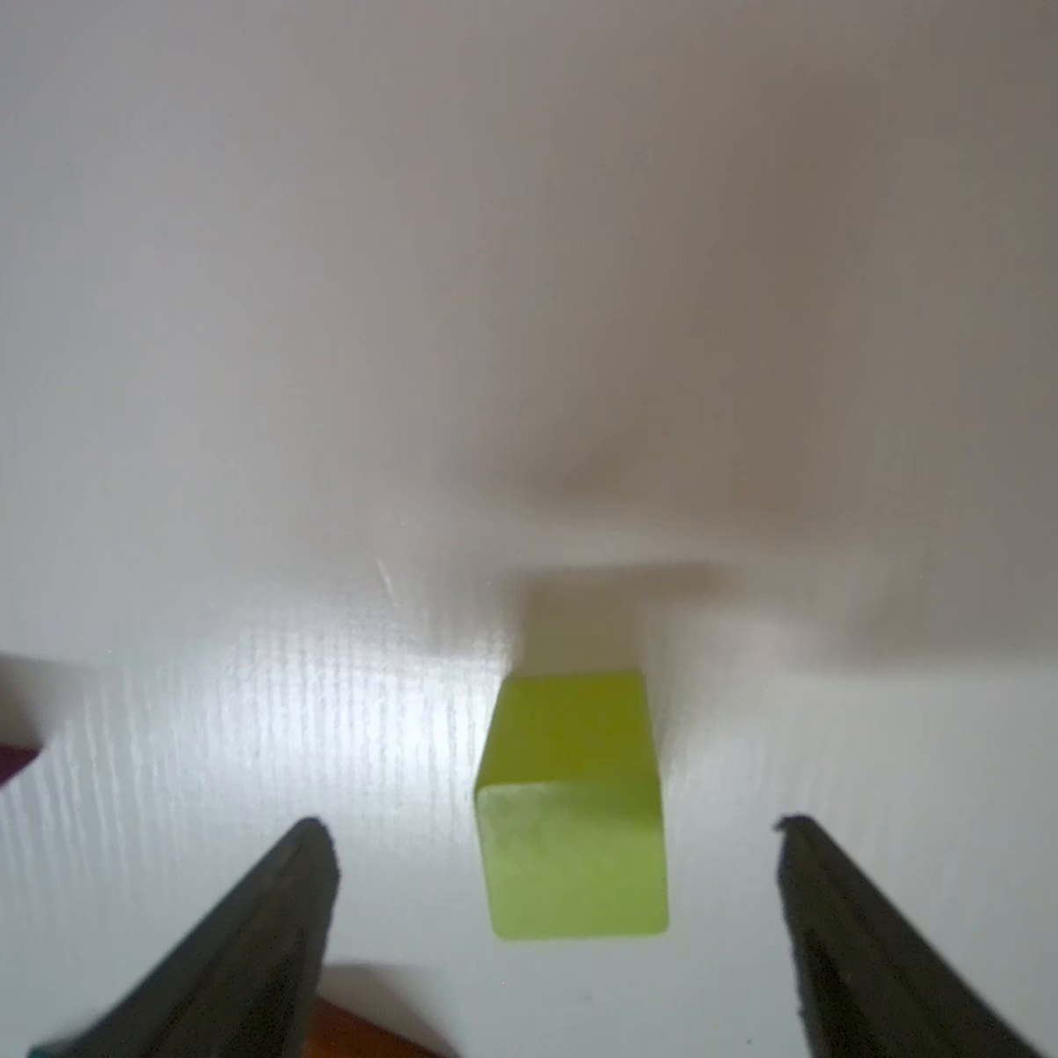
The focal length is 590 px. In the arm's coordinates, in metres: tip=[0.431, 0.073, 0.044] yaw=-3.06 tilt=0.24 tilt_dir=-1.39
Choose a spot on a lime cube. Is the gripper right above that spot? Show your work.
Lime cube: pixel (573, 806)
Spot straight below the gripper: (552, 844)
Gap right in the image ≈ 0.004 m
Gap up in the image ≈ 0.007 m
Image right, in the arm's axes = (cos(yaw), sin(yaw)) = (cos(-3.06), sin(-3.06)) = (-0.997, -0.082)
Image up, in the arm's axes = (-sin(yaw), cos(yaw)) = (0.082, -0.997)
Move = gap right · image right + gap up · image up = 0.004 · (-0.997, -0.082) + 0.007 · (0.082, -0.997) = (-0.003, -0.007) m
New position = tip + move = (0.431, 0.073) + (-0.003, -0.007) = (0.428, 0.066) m
Length of the move = √((-0.003)² + (-0.007)²) = 0.008 m
Lined up (within 0.02 m)? 0.008 < 0.02, so yes
